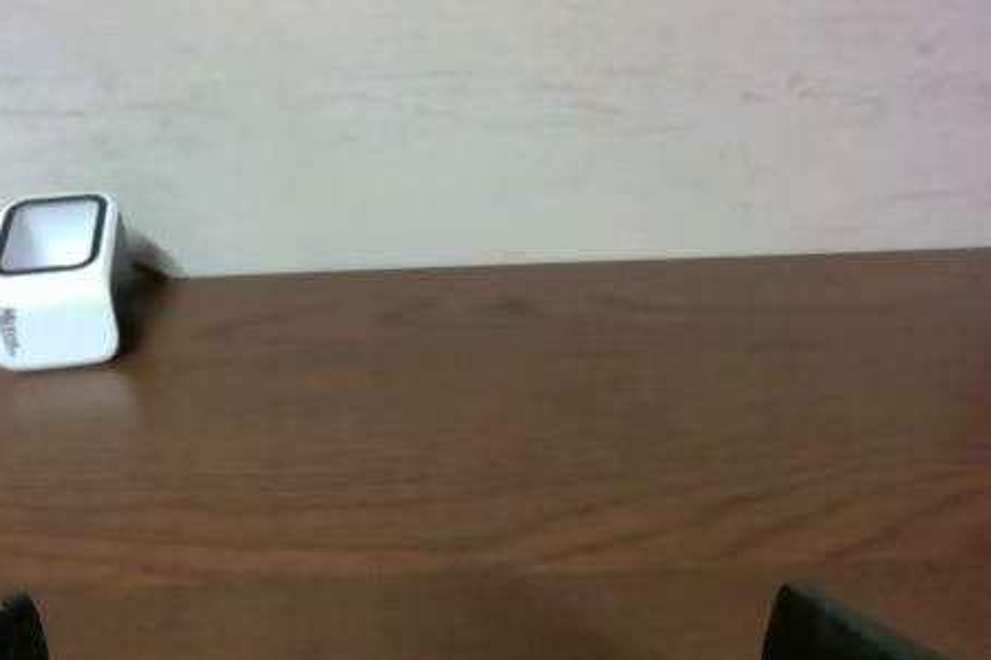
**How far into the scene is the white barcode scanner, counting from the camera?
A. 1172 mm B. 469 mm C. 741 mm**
B. 469 mm

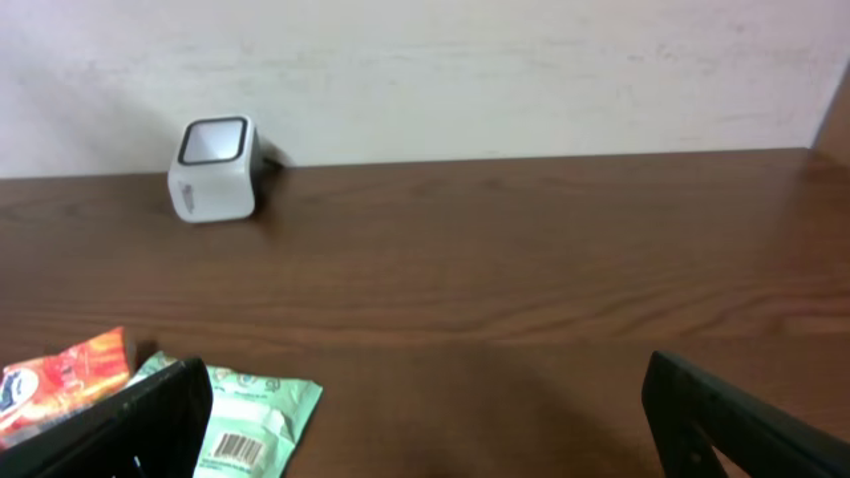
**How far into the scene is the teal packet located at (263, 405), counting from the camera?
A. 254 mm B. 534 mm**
A. 254 mm

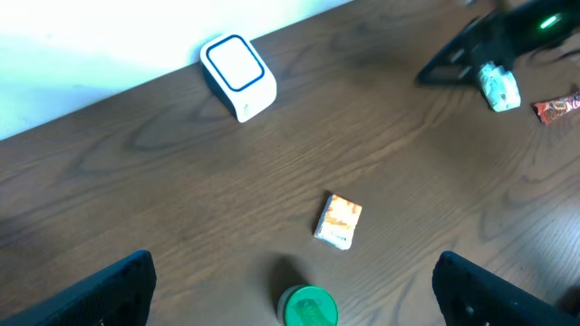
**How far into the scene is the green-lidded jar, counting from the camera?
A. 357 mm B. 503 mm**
A. 357 mm

